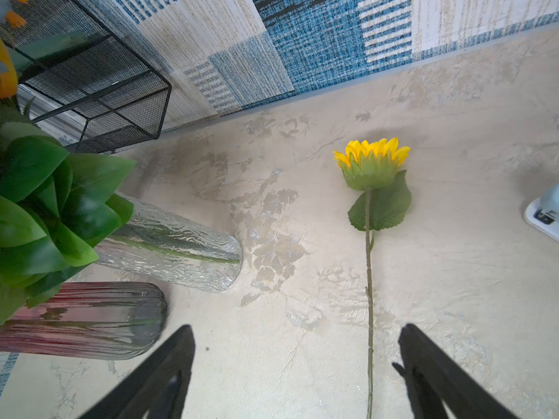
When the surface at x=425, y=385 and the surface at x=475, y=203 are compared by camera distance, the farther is the surface at x=475, y=203.
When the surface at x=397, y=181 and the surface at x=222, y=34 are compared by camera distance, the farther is the surface at x=222, y=34.
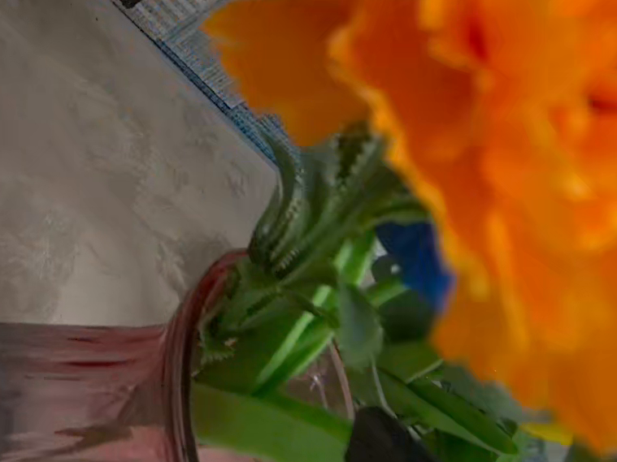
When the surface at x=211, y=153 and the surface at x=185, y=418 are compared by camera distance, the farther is the surface at x=211, y=153.
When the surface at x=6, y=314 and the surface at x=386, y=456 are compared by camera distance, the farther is the surface at x=6, y=314.
